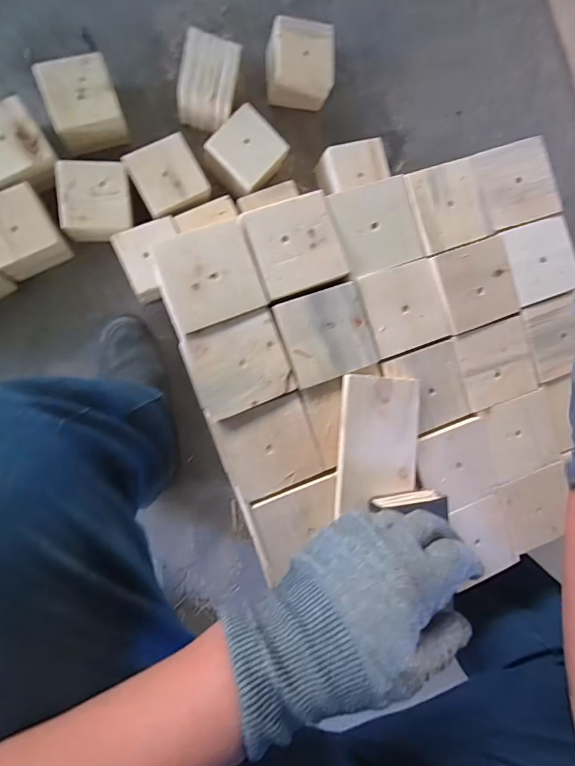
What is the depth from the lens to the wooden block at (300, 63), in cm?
71.5
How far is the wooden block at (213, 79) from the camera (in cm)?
67.9
